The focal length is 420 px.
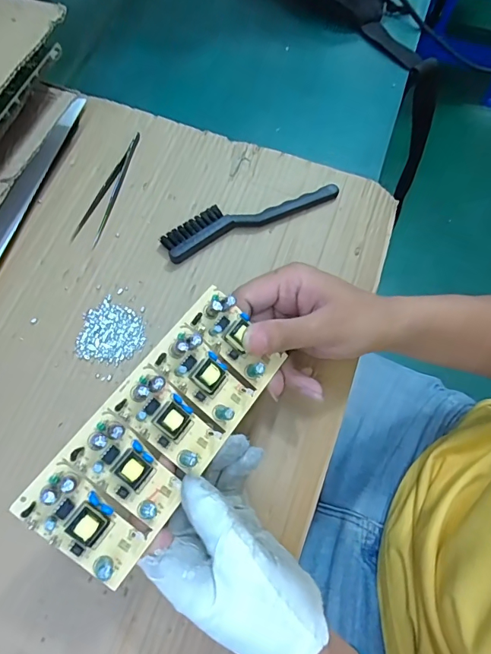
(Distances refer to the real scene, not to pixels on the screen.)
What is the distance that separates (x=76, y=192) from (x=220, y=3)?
0.971 ft

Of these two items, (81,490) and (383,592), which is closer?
(81,490)

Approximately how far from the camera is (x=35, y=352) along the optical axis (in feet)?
1.117

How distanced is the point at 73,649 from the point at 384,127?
1.796 ft

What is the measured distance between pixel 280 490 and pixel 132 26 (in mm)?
533

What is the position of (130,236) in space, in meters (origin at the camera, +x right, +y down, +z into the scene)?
(-0.106, -0.082, 0.388)

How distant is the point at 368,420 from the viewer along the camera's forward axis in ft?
1.734

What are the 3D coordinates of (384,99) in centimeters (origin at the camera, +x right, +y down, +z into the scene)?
(14.9, -24.3, 47.2)

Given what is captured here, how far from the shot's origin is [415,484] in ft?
1.440

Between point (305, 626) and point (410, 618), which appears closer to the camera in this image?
point (305, 626)

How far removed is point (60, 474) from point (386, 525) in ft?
1.149

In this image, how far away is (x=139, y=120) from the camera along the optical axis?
43.2cm

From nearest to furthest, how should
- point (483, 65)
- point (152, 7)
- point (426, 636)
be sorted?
point (426, 636) → point (152, 7) → point (483, 65)

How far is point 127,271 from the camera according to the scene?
376 millimetres

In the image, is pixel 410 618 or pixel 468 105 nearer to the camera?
pixel 410 618

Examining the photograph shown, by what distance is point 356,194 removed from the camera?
1.363 ft

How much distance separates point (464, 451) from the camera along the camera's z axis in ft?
1.382

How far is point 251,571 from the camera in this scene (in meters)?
0.228

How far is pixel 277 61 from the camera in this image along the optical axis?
487 mm

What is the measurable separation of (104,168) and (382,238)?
0.276m

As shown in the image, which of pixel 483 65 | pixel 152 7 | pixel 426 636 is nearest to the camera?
pixel 426 636

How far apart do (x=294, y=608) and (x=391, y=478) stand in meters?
0.288

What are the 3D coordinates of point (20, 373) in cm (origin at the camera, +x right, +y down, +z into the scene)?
(-18.1, 3.8, 33.3)
